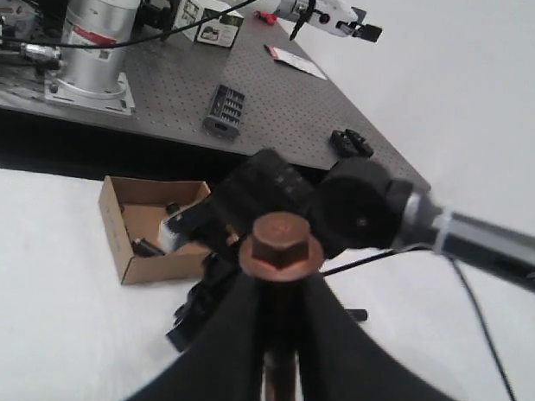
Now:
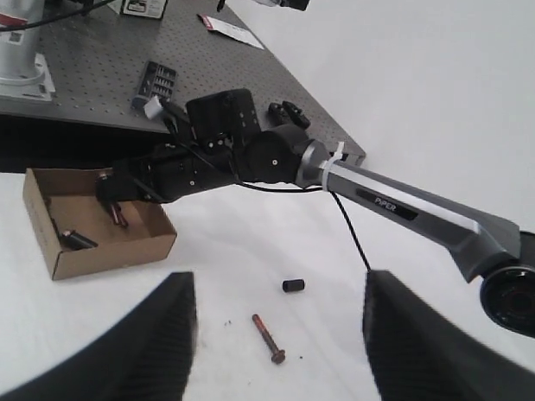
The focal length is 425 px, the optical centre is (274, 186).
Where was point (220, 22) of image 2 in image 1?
[286, 53]
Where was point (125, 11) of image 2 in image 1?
[199, 39]
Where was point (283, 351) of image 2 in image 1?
hidden
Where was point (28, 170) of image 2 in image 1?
[107, 178]
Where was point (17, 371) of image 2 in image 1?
[83, 371]
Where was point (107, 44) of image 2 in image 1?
[182, 68]
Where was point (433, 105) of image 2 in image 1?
[507, 139]
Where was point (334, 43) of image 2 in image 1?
[400, 74]
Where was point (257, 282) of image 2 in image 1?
hidden
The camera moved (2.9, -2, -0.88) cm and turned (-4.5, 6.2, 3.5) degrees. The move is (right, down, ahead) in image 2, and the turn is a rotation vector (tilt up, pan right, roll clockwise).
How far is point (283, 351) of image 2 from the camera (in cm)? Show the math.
In image 1: hidden, so can't triangulate
Depth ≈ 54.4 cm
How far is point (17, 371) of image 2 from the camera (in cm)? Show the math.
In image 1: (83, 371)
Lens distortion: small
Corrected for the turn = (83, 371) rotated by (4.5, -6.2, -3.5) degrees = (43, 354)
Shift in x = 43 − 17 = 26 px
Pixels from centre = 43 − 274 = -231 px
Depth = (focal length × move right − pixels from centre × move ahead) / shift = (425 × 2.9 − (-231) × (-0.88)) / 26 = (1232.5 − 203.28) / 26 = 1029.22 / 26 = 39.6 cm
